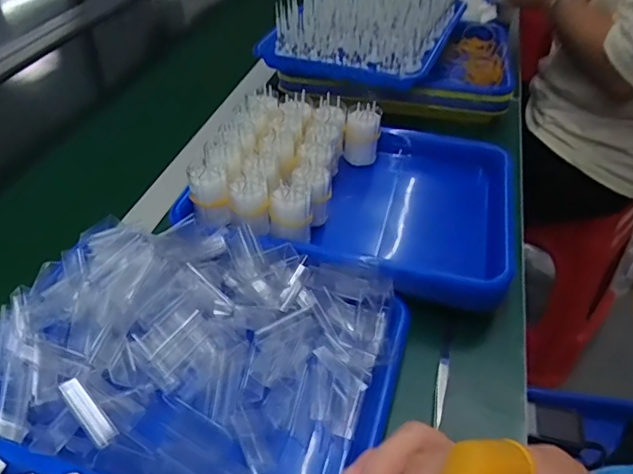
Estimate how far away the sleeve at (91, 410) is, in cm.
38.2
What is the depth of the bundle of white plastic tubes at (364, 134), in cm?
61.5
